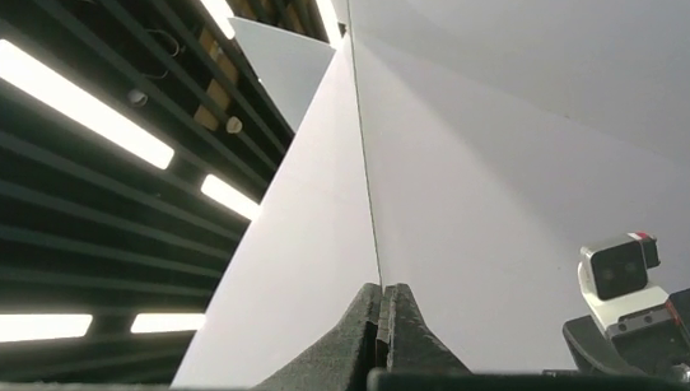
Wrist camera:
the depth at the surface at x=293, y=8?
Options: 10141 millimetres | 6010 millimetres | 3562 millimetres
3562 millimetres
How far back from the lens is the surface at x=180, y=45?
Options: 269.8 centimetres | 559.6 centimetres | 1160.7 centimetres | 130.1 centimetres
269.8 centimetres
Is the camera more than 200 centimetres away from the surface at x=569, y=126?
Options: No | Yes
No
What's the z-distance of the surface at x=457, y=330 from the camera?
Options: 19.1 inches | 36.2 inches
36.2 inches
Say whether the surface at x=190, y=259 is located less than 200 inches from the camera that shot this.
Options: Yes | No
Yes
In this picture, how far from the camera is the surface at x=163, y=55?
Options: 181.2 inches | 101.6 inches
101.6 inches
